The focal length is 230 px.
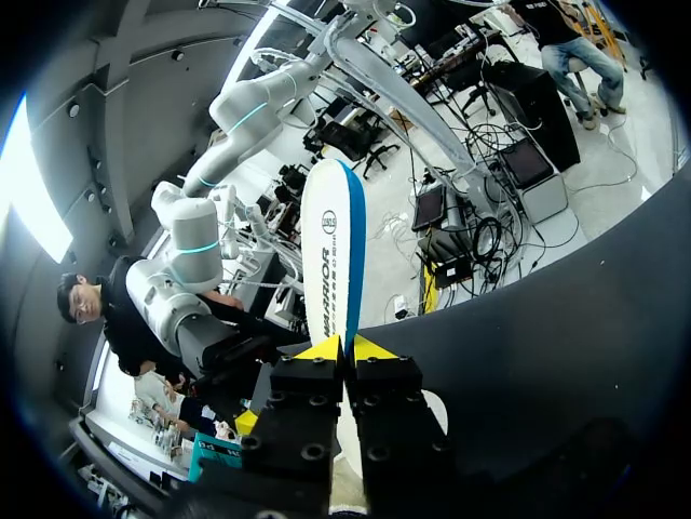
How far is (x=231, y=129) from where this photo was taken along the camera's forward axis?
40.5cm

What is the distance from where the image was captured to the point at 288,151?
531.4cm

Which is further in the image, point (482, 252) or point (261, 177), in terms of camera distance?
point (261, 177)

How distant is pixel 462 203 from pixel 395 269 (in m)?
0.701

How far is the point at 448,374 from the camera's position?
0.688 ft

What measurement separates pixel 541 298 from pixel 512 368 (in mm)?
75

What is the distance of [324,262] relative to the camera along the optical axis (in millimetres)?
120

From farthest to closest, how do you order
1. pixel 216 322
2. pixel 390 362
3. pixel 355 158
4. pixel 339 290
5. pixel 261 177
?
pixel 261 177
pixel 355 158
pixel 216 322
pixel 339 290
pixel 390 362

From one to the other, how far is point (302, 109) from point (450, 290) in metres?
5.894

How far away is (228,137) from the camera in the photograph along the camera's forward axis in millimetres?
419

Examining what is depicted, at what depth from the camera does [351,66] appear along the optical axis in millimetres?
574

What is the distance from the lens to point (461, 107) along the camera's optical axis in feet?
6.678

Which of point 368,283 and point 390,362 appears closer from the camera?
point 390,362

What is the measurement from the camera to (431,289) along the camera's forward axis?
1176 millimetres

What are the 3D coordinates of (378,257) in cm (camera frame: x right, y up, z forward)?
(25.6, -2.9, 188.3)

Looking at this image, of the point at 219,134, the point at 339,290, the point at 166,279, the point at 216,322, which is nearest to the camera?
the point at 339,290

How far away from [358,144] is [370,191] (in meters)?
0.668

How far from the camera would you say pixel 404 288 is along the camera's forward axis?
1450 mm

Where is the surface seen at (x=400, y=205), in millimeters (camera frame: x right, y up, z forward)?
(489, 450, 2060)

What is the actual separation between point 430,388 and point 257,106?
23.90 inches

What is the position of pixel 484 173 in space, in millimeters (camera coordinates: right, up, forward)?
(622, 368, 860)

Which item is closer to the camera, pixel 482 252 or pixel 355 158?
pixel 482 252

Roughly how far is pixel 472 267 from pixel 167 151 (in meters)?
4.952
